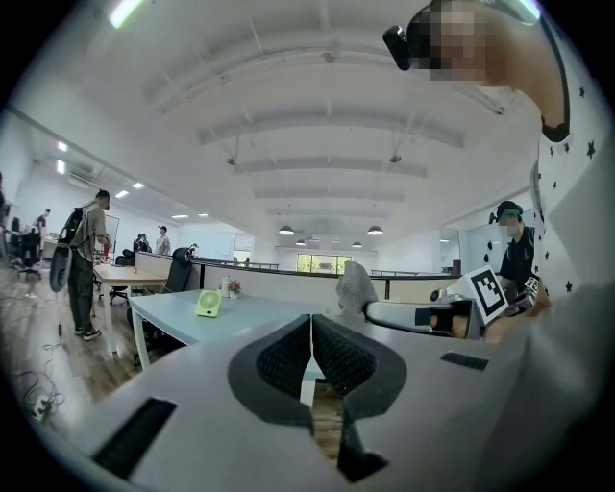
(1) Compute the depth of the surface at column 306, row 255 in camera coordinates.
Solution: Approximately 256.4 inches.
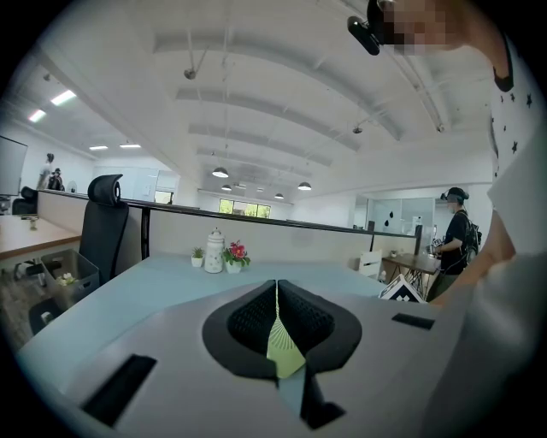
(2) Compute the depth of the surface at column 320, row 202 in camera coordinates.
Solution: Approximately 211.4 inches.
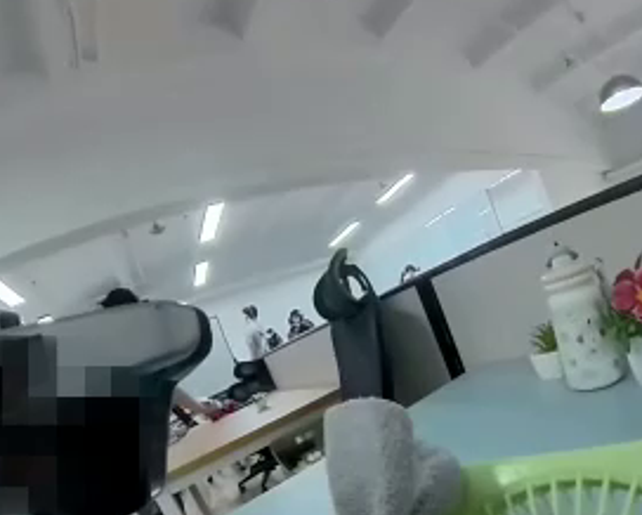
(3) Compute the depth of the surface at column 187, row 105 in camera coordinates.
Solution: Approximately 101.9 inches.
